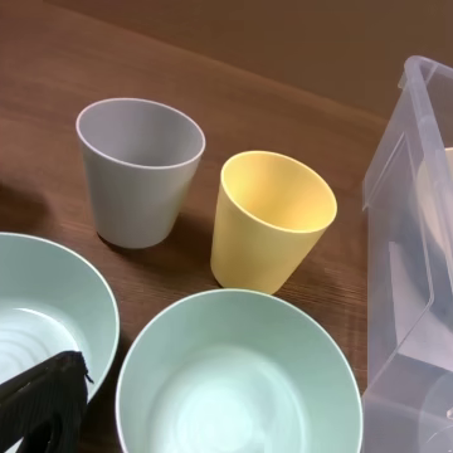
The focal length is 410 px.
**Question:** A tool is carried from the grey cup at 142,142 straight over to the yellow cup at 277,205. Does it head left or right in the picture?
**Answer:** right

**Question:** If a robot misplaced the yellow cup at 277,205 onto the grey cup at 142,142's location, which direction in the image fixes it, right or left?
**Answer:** right

